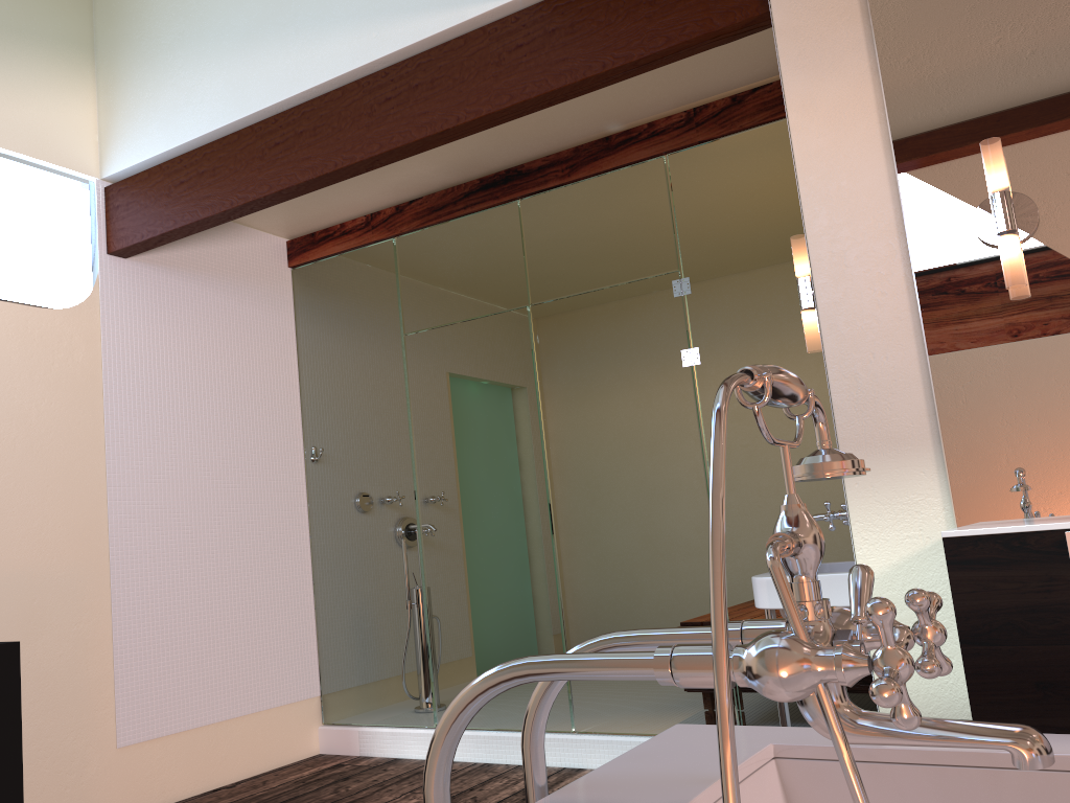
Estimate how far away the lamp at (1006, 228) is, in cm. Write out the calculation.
Edges: (996, 136), (1028, 297)
Real span ≈ 35.7 cm
Span in pixels = √((1028 − 996)² + (297 − 136)²) = 164 px
Focal length ≈ 930 px
Depth = focal length × real span / span in pixels = 930 × 35.7 / 164 = 202.4 cm
